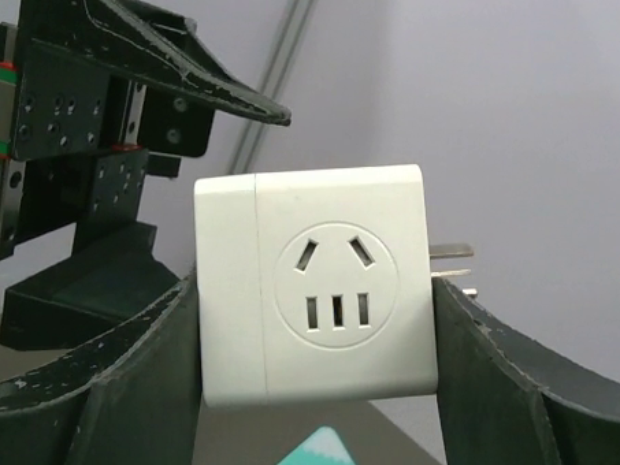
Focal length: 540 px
Operator: The surface at (x=58, y=123) — depth?
Robot: ~0.193 metres.
Operator: the depth at the surface at (x=97, y=427)?
Robot: ~0.077 metres.
Operator: Depth to the surface at (x=544, y=51), please.
Robot: ~0.623 metres.
Operator: I'm wondering how far the surface at (x=97, y=427) is from the surface at (x=58, y=123).
Robot: ~0.146 metres.
